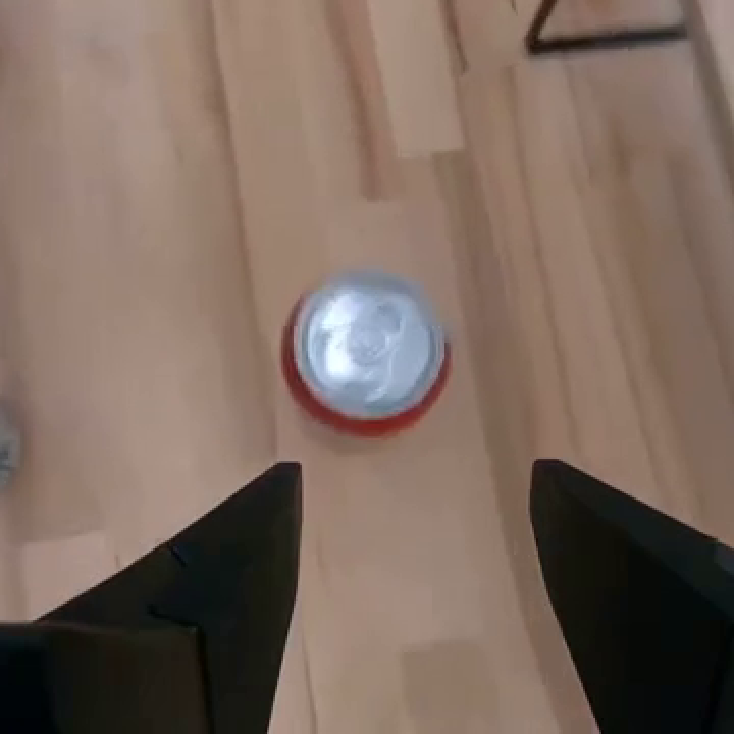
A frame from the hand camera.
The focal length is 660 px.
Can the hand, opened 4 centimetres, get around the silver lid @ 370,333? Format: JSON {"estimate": false}
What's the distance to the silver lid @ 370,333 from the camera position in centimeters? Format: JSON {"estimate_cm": 23.9}
